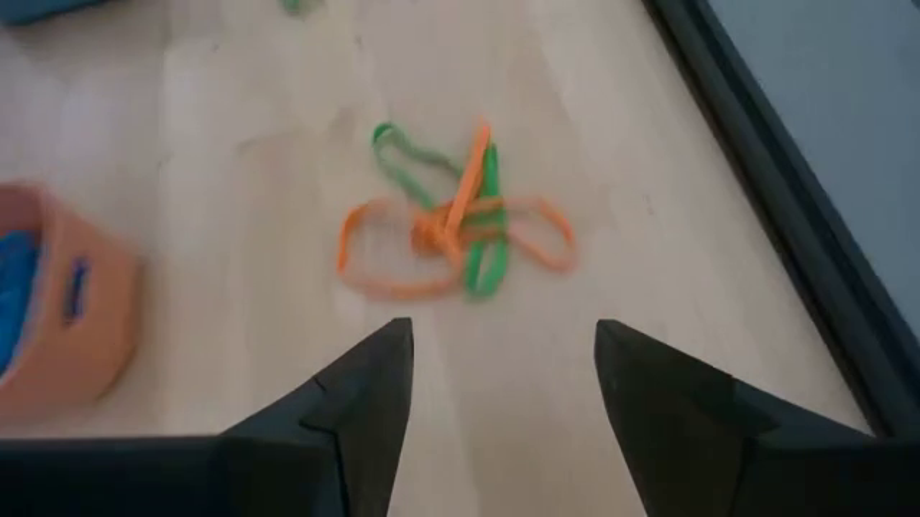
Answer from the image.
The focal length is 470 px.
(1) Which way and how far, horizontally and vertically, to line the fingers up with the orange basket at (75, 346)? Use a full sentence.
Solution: Relative to where the gripper currently aims, the orange basket at (75, 346) lies 17.6 cm to the left and 4.9 cm down.
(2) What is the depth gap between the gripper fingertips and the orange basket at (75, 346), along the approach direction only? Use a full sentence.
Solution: Moving straight along its axis, the tool tip reaches the level of the orange basket at (75, 346) after 7.6 cm.
